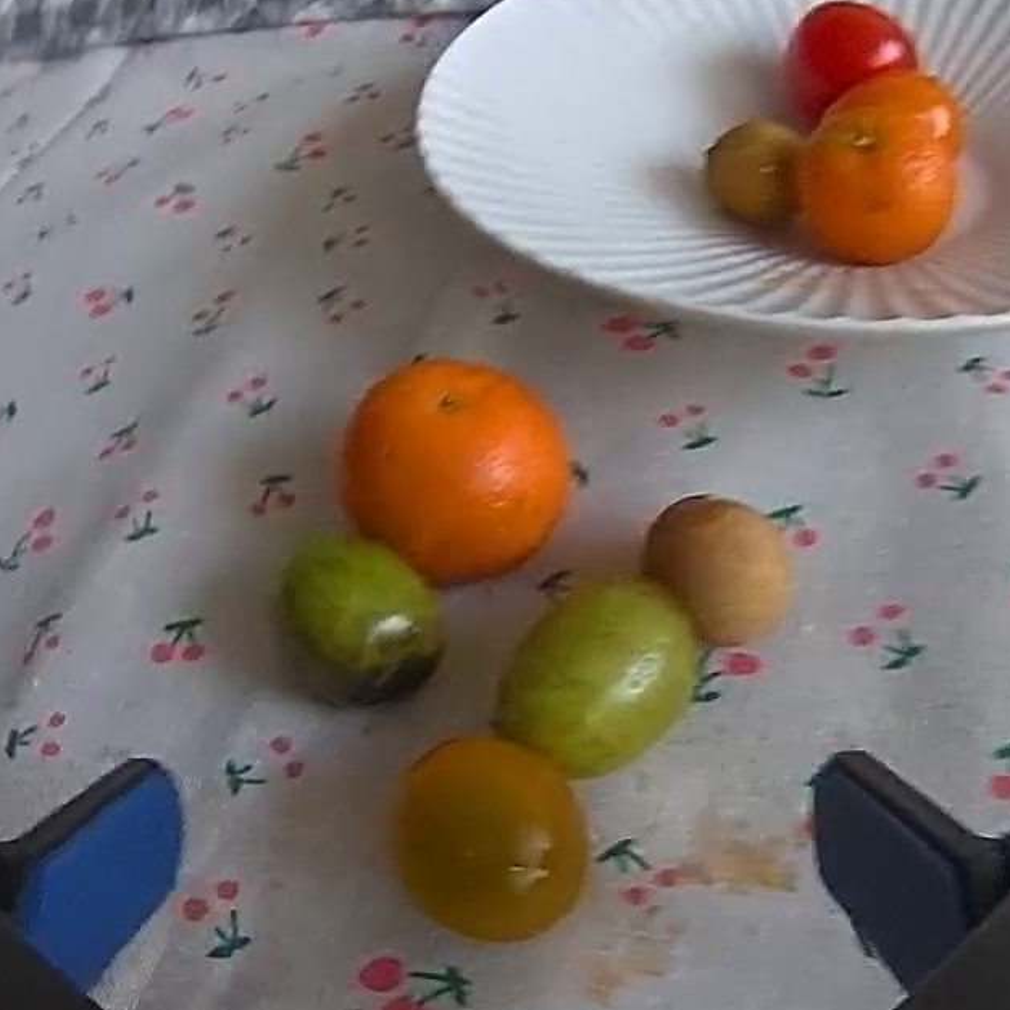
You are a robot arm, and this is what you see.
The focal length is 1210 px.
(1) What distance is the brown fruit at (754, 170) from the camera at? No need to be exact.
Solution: 28 cm
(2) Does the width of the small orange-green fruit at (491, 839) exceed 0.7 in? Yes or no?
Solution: yes
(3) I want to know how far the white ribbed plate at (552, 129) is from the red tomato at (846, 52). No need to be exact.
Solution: 8 cm
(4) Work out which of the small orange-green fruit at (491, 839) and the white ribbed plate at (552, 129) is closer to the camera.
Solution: the small orange-green fruit
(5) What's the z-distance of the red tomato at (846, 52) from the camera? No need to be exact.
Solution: 30 cm
